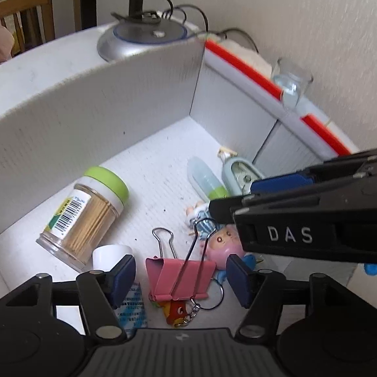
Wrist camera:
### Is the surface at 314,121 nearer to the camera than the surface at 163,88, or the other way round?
the surface at 314,121

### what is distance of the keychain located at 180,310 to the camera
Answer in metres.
about 0.176 m

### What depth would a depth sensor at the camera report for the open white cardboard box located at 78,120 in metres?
about 0.179 m

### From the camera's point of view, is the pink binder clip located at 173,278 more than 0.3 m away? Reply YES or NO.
NO

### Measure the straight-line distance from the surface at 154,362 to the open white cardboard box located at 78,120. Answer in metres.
about 0.181 m

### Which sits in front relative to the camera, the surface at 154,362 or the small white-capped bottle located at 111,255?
the surface at 154,362

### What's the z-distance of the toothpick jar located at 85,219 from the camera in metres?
about 0.169 m

